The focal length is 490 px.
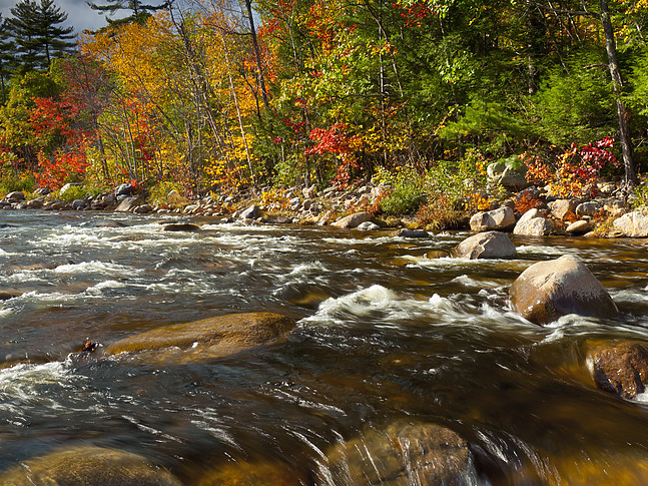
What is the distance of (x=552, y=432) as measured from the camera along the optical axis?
3.51 metres

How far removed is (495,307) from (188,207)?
17.8 meters

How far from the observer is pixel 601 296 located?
590 cm

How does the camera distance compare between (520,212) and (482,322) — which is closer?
(482,322)

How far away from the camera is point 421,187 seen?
48.6 ft

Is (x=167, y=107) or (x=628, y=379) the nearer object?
(x=628, y=379)

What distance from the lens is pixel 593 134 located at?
13.6 meters

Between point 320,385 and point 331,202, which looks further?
point 331,202

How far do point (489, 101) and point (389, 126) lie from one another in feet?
11.3

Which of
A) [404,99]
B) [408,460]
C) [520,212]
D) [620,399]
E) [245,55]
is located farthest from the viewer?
[245,55]

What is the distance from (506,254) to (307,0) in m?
14.5

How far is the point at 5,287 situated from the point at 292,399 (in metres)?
5.61

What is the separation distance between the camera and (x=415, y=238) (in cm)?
1213

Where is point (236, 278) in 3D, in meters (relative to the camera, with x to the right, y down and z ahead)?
(-1.51, 0.59, 8.25)

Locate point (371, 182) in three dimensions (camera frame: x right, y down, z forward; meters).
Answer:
(1.65, -2.24, 18.43)

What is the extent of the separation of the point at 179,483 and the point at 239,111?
1947 centimetres

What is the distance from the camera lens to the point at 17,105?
36279mm

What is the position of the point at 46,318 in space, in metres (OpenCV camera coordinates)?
(-3.34, 0.90, 5.67)

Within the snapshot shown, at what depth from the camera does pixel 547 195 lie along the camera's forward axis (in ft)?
45.9

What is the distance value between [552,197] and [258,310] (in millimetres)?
10495

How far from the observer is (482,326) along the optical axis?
5.69 meters

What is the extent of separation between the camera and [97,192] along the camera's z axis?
92.0ft

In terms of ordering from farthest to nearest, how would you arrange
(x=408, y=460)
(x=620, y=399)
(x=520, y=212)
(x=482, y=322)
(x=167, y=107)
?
(x=167, y=107) > (x=520, y=212) > (x=482, y=322) > (x=620, y=399) > (x=408, y=460)
